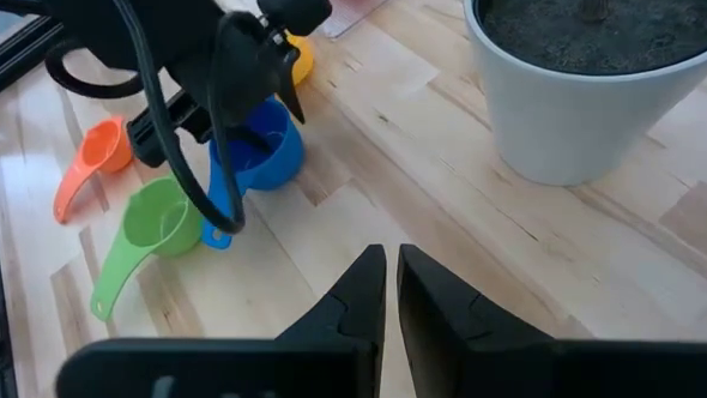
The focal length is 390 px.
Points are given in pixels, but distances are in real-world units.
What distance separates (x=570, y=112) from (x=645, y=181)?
12.7 centimetres

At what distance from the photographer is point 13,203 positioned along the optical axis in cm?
49.2

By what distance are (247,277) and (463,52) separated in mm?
294

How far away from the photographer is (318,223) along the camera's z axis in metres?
0.34

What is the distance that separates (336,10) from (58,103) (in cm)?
43.2

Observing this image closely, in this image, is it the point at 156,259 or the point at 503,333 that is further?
the point at 156,259

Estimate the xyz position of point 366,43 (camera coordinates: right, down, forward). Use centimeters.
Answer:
(1.4, -17.0, 42.4)

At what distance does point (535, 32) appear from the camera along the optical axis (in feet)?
0.72

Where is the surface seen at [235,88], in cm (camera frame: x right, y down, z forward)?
(-7.4, -7.0, 24.4)

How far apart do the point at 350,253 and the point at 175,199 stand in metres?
0.19

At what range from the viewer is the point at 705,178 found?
0.27 m

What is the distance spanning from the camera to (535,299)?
26.5 centimetres

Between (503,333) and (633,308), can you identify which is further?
(633,308)

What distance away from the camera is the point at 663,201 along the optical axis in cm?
26.6

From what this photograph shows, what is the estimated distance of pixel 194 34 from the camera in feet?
0.69

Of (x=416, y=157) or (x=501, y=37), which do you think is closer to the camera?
(x=501, y=37)

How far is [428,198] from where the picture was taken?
32.2cm

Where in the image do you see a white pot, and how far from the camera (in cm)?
[602, 60], 19.7 cm
